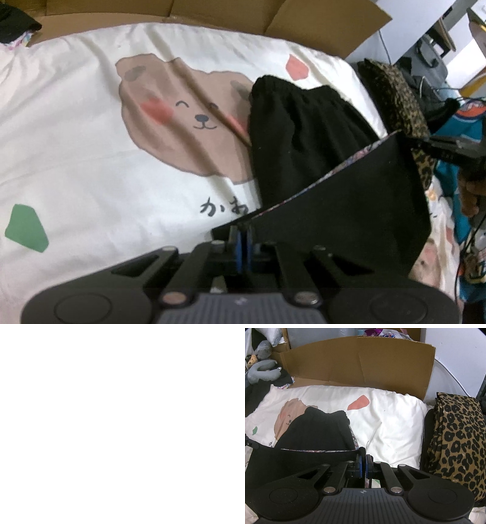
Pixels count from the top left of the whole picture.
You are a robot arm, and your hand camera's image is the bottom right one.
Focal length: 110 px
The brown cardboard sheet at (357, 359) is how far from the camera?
363 mm
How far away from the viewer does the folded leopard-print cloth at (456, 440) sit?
164 mm
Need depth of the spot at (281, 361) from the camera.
521 mm
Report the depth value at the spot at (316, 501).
43 mm
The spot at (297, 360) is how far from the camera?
511 mm
